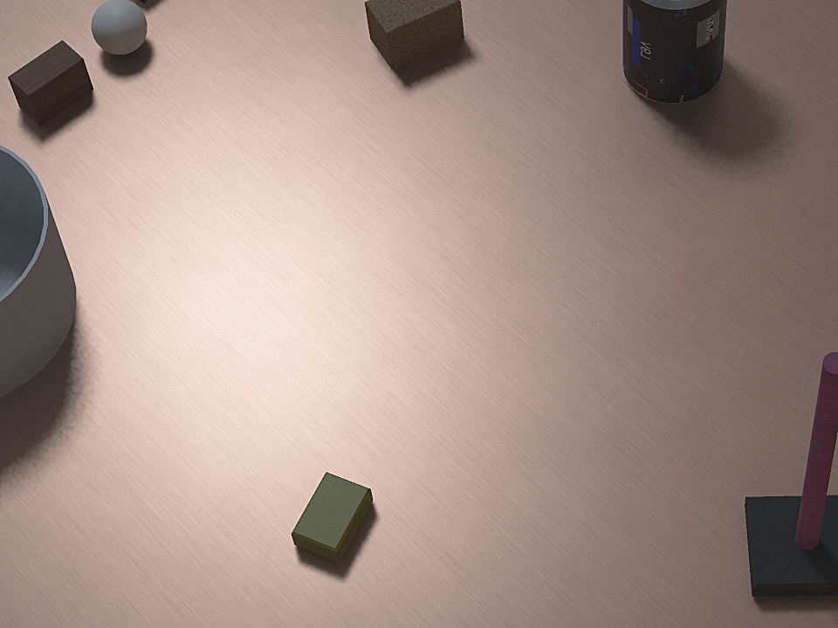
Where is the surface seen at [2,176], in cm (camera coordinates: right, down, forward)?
(-29.5, -9.7, 139.9)

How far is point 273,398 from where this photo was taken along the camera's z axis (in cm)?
134.7

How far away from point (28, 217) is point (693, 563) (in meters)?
0.539

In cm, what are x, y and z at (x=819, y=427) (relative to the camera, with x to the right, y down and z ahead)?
(22.6, 6.4, 111.5)

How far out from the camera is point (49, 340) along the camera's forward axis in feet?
4.485

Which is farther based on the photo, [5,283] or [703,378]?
[5,283]

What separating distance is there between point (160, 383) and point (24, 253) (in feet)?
0.513

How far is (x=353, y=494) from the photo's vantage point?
4.198 ft

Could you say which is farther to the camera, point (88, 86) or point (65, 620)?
point (88, 86)

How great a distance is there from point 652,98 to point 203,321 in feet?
1.212

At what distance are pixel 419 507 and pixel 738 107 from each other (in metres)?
0.399

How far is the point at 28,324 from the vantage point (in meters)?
1.334

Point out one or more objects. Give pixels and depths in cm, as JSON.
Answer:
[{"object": "ball", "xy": [119, 26], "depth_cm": 150.3}, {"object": "block", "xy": [332, 516], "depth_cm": 127.2}]

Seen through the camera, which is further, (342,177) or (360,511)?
(342,177)

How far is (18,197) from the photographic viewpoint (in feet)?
4.627

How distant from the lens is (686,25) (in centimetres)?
138.8

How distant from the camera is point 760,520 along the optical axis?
1248mm

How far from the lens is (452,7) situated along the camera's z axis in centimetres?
148.3
